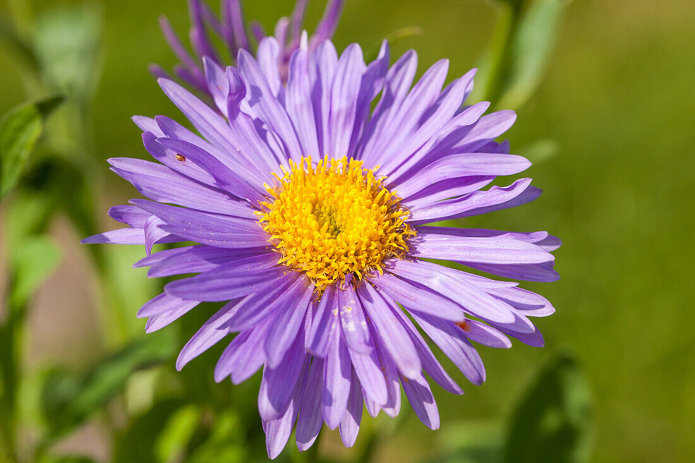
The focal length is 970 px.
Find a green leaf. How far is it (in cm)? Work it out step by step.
Pixel: (98, 381)
Edge pixels: (44, 416), (169, 338)
Size in pixels = sqrt((169 - 44)^2 + (416 - 338)^2) = 147 px
Actual size ≈ 1.5 cm
Distance = focal length * actual size / size in pixels = 970 * 1.5 / 147 = 9.9 cm
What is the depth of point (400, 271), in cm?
9.0
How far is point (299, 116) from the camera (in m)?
0.092
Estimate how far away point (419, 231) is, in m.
0.093
